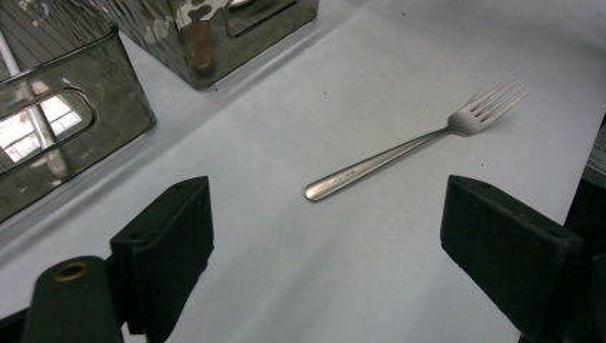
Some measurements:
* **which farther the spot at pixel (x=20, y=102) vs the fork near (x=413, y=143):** fork near (x=413, y=143)
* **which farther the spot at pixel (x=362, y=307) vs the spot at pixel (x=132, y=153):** spot at pixel (x=132, y=153)
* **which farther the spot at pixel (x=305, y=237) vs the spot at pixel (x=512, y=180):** spot at pixel (x=512, y=180)
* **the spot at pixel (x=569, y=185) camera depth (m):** 0.23
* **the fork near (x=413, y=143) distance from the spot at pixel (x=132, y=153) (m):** 0.20
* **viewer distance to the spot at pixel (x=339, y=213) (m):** 0.20
